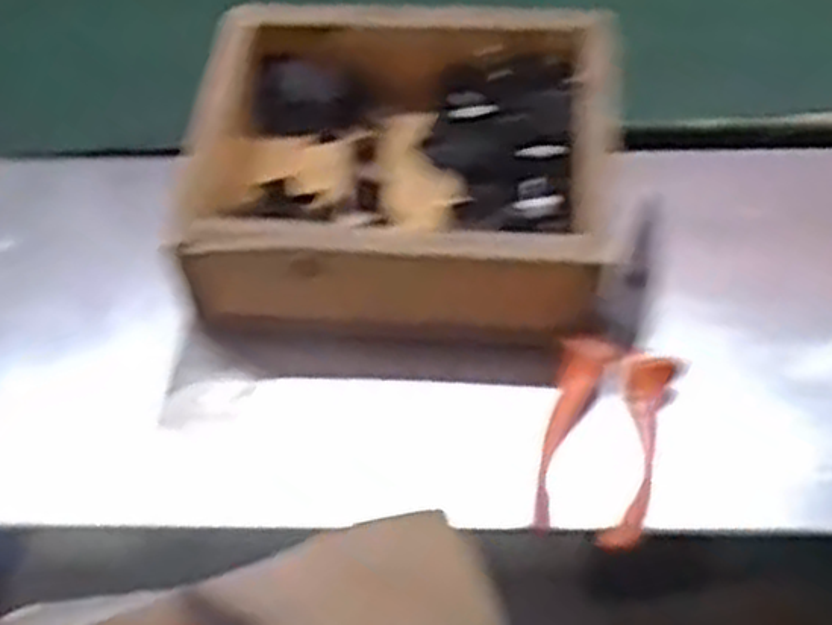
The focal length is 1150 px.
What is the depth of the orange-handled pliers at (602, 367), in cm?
48.6
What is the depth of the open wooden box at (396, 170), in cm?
51.8
